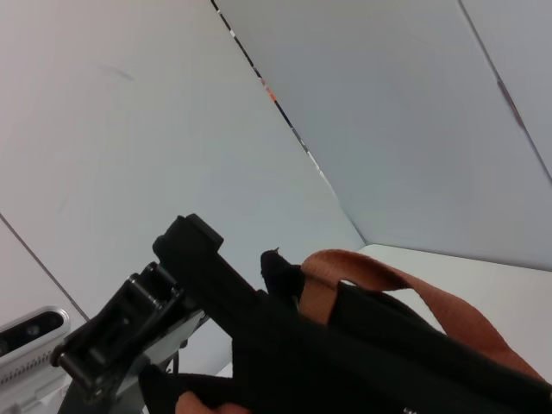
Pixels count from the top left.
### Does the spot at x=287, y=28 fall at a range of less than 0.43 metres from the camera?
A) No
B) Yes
A) No

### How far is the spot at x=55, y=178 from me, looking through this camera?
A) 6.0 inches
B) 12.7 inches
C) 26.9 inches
C) 26.9 inches

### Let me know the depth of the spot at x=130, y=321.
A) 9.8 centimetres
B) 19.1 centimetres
B) 19.1 centimetres

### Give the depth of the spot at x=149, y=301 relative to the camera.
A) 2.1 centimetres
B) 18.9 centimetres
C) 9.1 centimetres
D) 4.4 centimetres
B) 18.9 centimetres

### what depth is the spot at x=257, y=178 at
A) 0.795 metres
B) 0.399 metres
A) 0.795 metres

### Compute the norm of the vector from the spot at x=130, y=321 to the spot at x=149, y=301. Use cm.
1.1 centimetres

